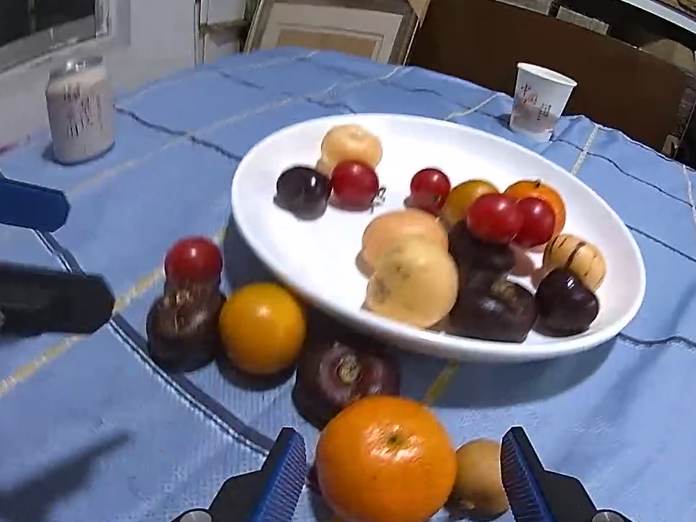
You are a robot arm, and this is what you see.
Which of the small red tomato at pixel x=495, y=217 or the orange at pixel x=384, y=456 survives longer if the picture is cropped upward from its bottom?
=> The small red tomato.
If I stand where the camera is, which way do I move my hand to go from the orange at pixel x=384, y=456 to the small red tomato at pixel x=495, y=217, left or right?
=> Right.
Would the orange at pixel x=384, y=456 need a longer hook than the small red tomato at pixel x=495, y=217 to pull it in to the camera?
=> No.
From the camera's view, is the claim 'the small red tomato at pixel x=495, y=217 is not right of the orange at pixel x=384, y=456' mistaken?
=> Yes.
